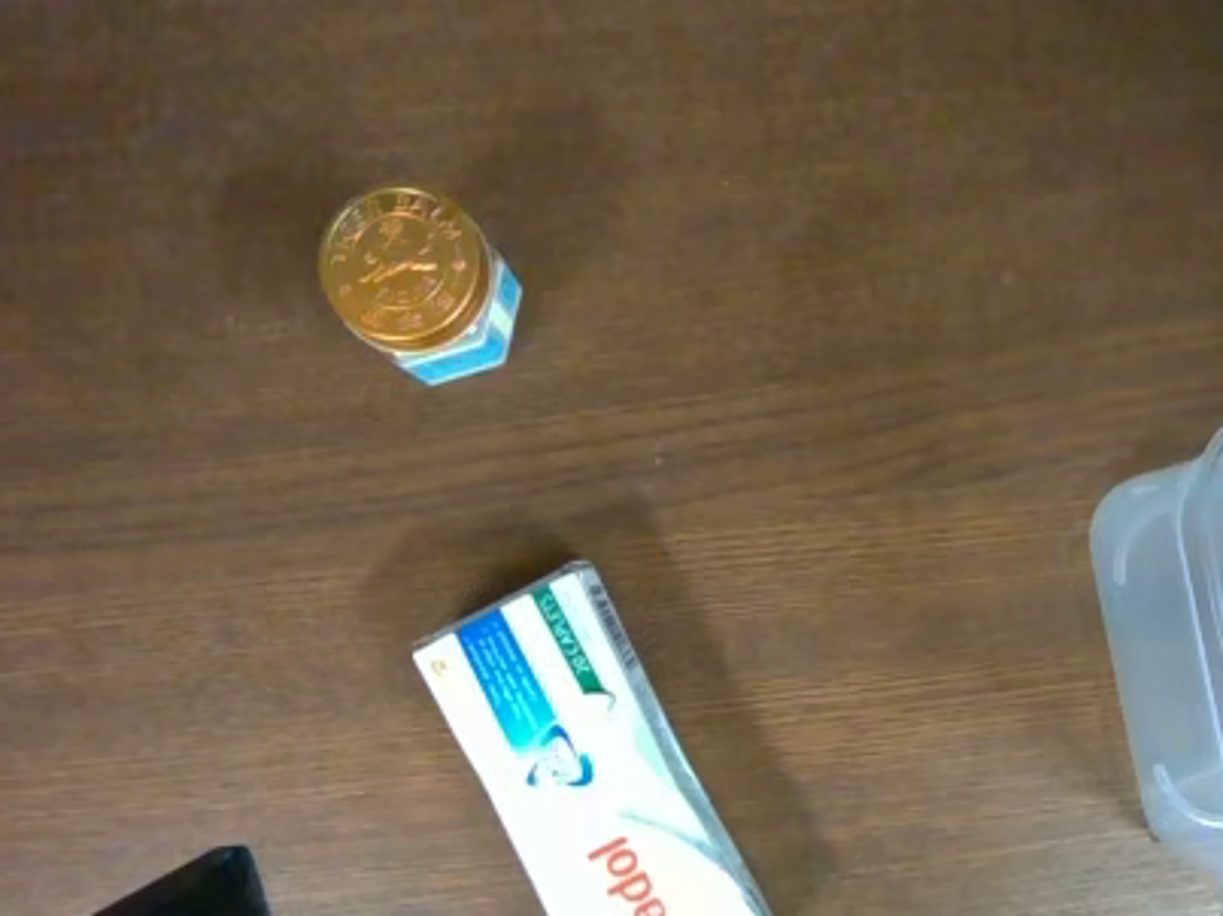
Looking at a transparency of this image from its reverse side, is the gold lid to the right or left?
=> right
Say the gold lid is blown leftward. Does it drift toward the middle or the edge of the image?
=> the edge
